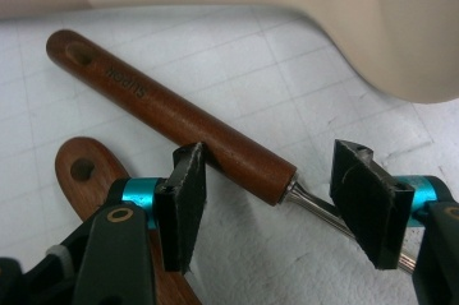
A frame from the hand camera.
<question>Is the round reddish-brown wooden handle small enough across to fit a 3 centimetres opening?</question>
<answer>Yep</answer>
